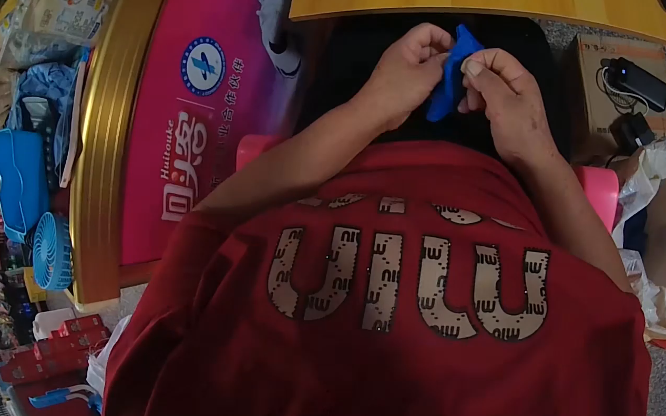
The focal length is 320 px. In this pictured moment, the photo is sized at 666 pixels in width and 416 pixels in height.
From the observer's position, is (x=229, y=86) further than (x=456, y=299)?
Yes

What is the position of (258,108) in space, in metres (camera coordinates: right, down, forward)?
(-0.141, -0.181, 0.567)

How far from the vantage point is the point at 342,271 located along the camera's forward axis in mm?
171

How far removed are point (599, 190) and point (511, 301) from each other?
8.75 inches

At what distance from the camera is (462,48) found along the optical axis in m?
0.249

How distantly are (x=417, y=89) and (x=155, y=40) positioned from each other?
34.1cm

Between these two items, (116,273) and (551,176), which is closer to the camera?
(551,176)

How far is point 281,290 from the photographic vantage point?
16.8 cm

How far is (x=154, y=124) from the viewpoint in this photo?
379 millimetres

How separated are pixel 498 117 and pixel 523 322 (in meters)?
0.161

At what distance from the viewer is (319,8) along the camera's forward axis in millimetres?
383

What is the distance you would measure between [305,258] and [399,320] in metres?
0.060

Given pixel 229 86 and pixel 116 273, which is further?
pixel 229 86

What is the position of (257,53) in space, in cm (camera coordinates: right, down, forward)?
(-14.0, -27.3, 52.4)

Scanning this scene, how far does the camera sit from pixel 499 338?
0.141 metres

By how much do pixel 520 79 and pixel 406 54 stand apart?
101mm

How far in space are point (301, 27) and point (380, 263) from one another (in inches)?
23.85

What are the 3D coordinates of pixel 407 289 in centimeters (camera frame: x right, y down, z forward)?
(3.9, 4.4, 16.4)

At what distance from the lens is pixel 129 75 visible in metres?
0.306

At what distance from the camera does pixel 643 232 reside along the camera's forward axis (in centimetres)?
52.0

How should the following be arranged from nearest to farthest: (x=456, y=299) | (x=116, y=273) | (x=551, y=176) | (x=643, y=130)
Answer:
(x=456, y=299), (x=551, y=176), (x=116, y=273), (x=643, y=130)

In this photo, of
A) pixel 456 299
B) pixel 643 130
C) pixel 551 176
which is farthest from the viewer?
pixel 643 130

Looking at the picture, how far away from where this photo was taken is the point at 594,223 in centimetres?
21.7
